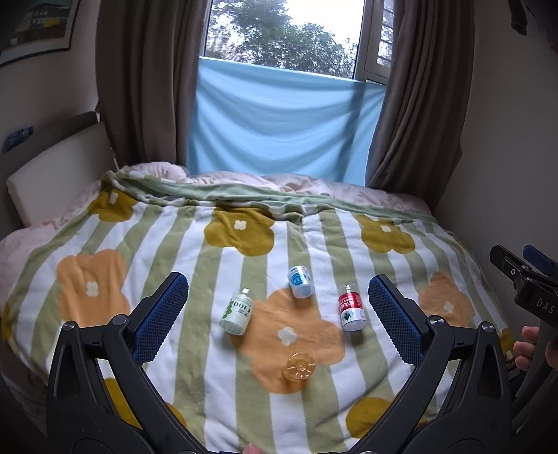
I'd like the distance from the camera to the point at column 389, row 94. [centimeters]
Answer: Approx. 89.2 centimeters.
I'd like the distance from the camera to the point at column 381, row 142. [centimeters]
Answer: Approx. 104.1 centimeters.
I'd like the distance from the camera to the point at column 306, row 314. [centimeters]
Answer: Approx. 51.5 centimeters.
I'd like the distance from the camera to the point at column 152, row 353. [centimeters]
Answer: Approx. 6.5 centimeters.
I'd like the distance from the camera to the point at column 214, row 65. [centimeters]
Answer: Approx. 88.8 centimeters.
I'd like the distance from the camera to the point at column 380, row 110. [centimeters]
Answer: Approx. 106.9 centimeters.
